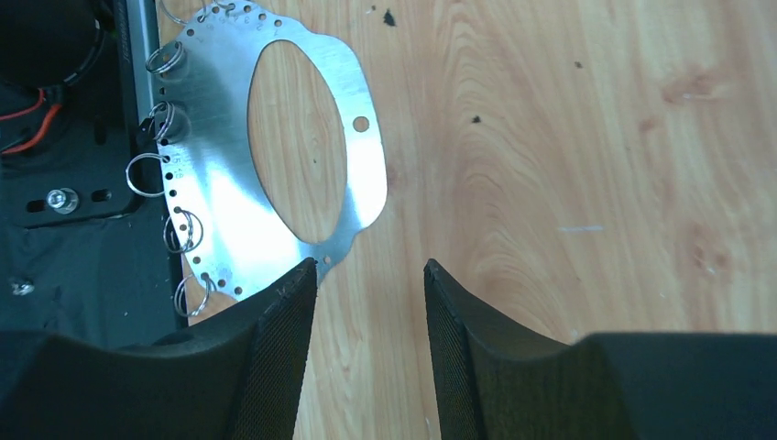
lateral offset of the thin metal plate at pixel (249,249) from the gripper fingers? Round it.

left: 7 cm

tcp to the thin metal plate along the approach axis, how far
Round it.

4 cm

